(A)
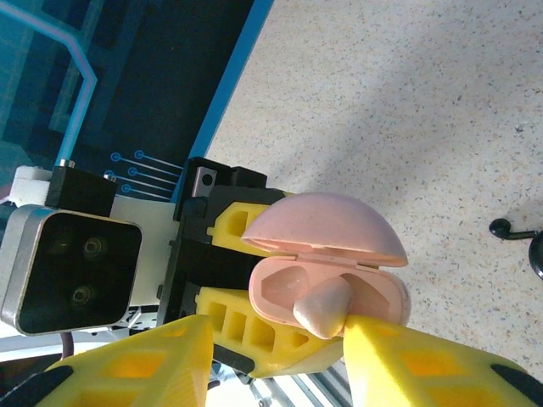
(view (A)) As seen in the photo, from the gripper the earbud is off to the right.
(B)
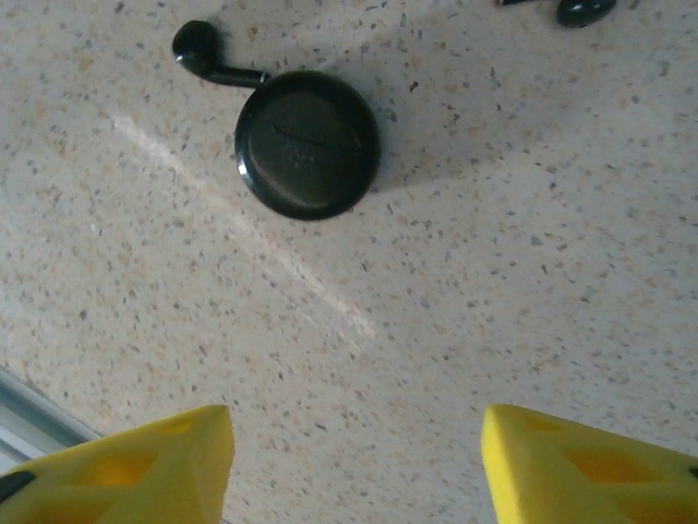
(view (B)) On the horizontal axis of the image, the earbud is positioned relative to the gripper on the left.
